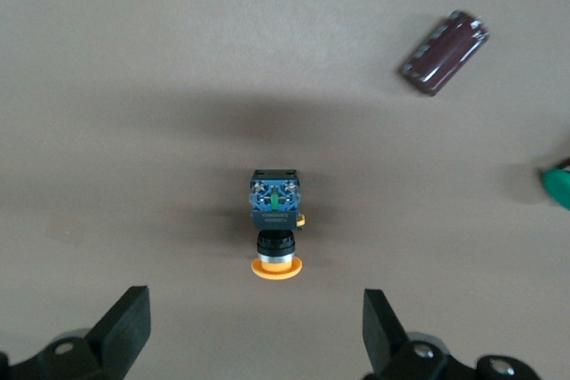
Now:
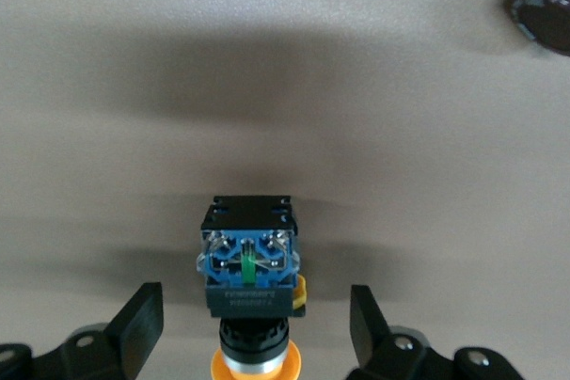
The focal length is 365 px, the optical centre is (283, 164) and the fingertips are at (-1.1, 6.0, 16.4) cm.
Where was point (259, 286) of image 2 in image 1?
[279, 211]
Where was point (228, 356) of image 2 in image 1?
[261, 254]
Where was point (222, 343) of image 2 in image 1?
[258, 248]
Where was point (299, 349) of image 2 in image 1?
[301, 260]
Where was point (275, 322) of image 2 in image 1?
[287, 234]
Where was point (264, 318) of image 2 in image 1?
[282, 230]
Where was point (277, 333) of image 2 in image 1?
[289, 241]
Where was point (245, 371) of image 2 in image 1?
[271, 261]
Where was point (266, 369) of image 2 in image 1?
[282, 260]
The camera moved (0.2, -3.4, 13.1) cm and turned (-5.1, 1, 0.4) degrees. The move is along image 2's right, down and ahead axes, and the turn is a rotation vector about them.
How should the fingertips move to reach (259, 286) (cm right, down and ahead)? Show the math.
Same point in image 1: (279, 211)
Lens distortion: small
Without the rotation = (279, 211) rotated by (5.1, -1, -0.4) degrees = (273, 178)
Disparity in y = 178 - 286 = -108 px
Pixels from centre = 178 - 164 = 14 px
Depth = (focal length · move down - pixels from centre · move ahead) / disparity = (365 · (-3.4) - 14 · 13.1) / (-108) = (-1241 - 183.4) / (-108) = -1424.4 / (-108) = 13.2 cm
Right of the camera = (x - centre x) · depth / focal length = (259 - 283) · 13.2 / 365 = -0.9 cm
Down from the camera = (y - centre y) · depth / focal length = (286 - 164) · 13.2 / 365 = 4.4 cm
From the fingertips = (right, down, depth) - fingertips = (-0.9, 4.4, 13.2) - (-1.1, 6.0, 16.4) = (0.2, -1.6, -3.2) cm
If I closed now, would that point be between the fingertips? no
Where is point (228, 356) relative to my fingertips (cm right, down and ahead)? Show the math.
Same point in image 1: (261, 254)
Lens distortion: small
Without the rotation = (261, 254) rotated by (5.1, -1, -0.4) degrees = (256, 220)
Disparity in y = 220 - 356 = -136 px
Pixels from centre = 220 - 164 = 56 px
Depth = (focal length · move down - pixels from centre · move ahead) / disparity = (365 · (-3.4) - 56 · 13.1) / (-136) = (-1241 - 733.6) / (-136) = -1974.6 / (-136) = 14.5 cm
Right of the camera = (x - centre x) · depth / focal length = (228 - 283) · 14.5 / 365 = -2.2 cm
Down from the camera = (y - centre y) · depth / focal length = (356 - 164) · 14.5 / 365 = 7.6 cm
From the fingertips = (right, down, depth) - fingertips = (-2.2, 7.6, 14.5) - (-1.1, 6.0, 16.4) = (-1.1, 1.6, -1.9) cm
If I closed now, would that point be between the fingertips? maybe
